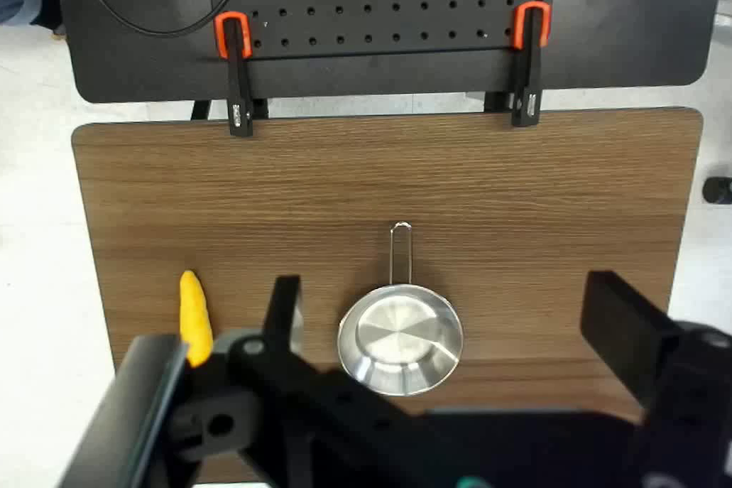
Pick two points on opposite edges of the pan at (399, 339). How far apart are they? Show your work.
Physical size ≈ 11.9 cm
Edges: (367, 294), (463, 345)
Size in the image = sqrt((463 - 367)^2 + (345 - 294)^2) = 109 px
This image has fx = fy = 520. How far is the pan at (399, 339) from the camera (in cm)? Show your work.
Distance = focal length * physical size / size in the image = 520 * 11.9 / 109 = 56.8 cm
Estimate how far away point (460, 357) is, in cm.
60.0
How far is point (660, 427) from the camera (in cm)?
8.6
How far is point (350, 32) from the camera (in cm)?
47.3
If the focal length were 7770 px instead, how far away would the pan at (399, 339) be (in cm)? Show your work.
Distance = focal length * physical size / size in the image = 7770 * 11.9 / 109 = 848.3 cm
